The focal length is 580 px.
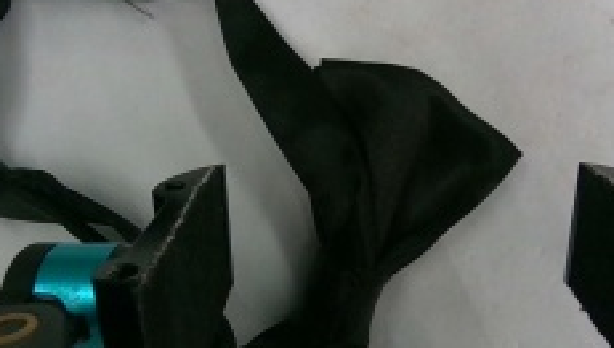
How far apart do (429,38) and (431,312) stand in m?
0.061

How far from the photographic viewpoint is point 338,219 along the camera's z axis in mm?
113

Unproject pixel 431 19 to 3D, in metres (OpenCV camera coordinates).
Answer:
(0.029, -0.035, 0.132)

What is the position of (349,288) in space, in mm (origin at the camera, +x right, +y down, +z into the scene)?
(8, 22, 111)

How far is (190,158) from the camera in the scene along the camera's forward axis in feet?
0.439

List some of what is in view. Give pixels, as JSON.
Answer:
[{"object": "black bow tie", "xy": [362, 224]}]

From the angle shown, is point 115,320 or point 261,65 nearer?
point 115,320

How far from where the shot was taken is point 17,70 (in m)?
0.142

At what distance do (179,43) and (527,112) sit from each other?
81 mm

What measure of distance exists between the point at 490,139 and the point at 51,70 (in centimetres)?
10.2

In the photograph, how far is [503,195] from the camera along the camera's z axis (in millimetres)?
124

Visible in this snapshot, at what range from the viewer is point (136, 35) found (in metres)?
0.139

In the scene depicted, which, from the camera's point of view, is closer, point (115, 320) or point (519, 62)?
point (115, 320)

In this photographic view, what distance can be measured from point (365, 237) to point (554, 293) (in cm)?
4.4

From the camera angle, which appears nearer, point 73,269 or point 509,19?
point 73,269

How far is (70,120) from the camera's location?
0.138 meters

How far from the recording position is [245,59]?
0.124 m

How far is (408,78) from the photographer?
11.5 cm
